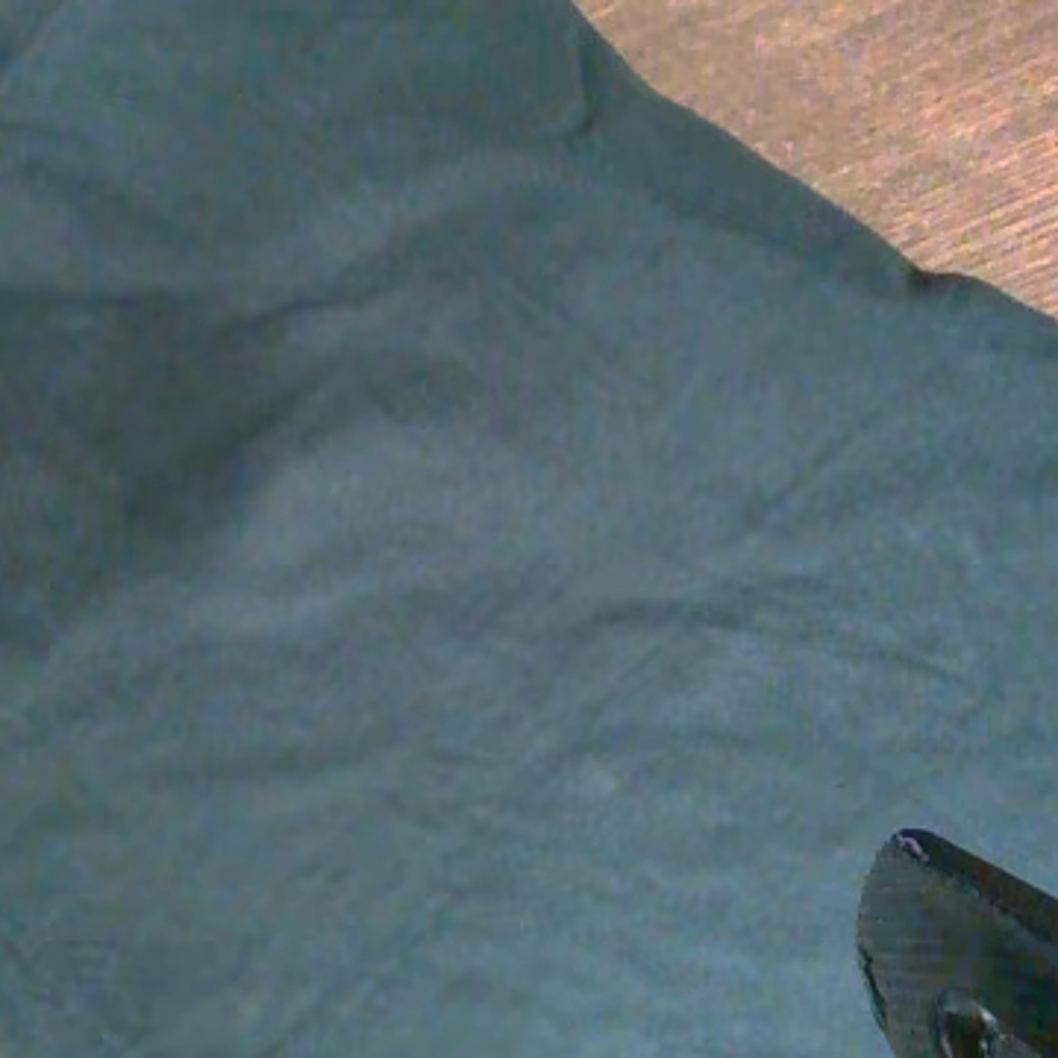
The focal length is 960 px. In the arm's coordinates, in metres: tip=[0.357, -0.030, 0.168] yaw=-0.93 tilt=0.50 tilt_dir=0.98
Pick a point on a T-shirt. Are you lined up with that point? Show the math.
T-shirt: pixel (254, 465)
Spot straight below the gripper: (534, 677)
Gap right in the picture ≈ -0.084 m
Gap up in the picture ≈ 0.060 m
Picture right, in the arm's axes = (cos(yaw), sin(yaw)) = (cos(-0.93), sin(-0.93)) = (0.598, -0.802)
Picture up, in the arm's axes = (-sin(yaw), cos(yaw)) = (0.802, 0.598)
Move = gap right × picture right + gap up × picture up = -0.084 × (0.598, -0.802) + 0.060 × (0.802, 0.598) = (-0.002, 0.103) m
Goal = tip + move = (0.357, -0.030) + (-0.002, 0.103) = (0.355, 0.073) m
Distance to move = √((-0.002)² + 0.103²) = 0.103 m
Lined up (within 0.02 m)? 0.103 ≥ 0.02, so no
